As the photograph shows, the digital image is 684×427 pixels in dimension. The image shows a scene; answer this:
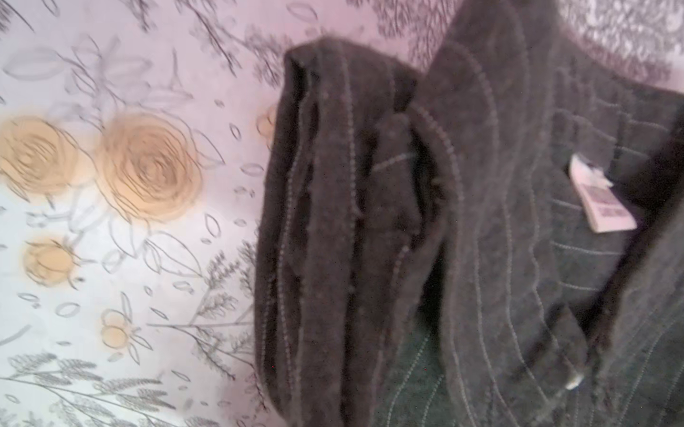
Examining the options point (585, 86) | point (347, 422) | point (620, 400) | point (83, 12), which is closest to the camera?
point (347, 422)

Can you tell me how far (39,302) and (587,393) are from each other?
0.832ft

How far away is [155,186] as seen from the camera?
0.124 m

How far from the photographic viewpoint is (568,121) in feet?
0.440

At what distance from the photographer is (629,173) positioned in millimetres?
145

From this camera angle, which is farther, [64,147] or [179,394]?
[179,394]

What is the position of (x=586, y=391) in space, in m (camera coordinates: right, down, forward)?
(0.119, 0.081, 0.157)

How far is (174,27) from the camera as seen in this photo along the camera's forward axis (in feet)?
0.378

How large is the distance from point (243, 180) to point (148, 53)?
53 mm

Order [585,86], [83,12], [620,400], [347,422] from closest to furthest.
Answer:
1. [347,422]
2. [83,12]
3. [585,86]
4. [620,400]

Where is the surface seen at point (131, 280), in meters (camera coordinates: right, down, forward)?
(-0.089, 0.027, 0.129)

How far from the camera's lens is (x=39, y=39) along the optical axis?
0.109 m

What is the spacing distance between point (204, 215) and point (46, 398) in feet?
0.358

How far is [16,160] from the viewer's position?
0.377ft

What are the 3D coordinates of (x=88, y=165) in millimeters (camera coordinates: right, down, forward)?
(-98, -17, 119)

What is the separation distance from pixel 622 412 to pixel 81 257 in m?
0.277

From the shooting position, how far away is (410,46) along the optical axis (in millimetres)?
128

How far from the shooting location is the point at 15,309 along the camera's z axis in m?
0.125

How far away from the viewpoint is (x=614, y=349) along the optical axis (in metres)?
0.146

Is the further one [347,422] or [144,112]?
[144,112]

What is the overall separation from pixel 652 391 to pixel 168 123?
26.6 centimetres

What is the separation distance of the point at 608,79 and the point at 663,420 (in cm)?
17.2

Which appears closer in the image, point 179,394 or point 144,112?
point 144,112
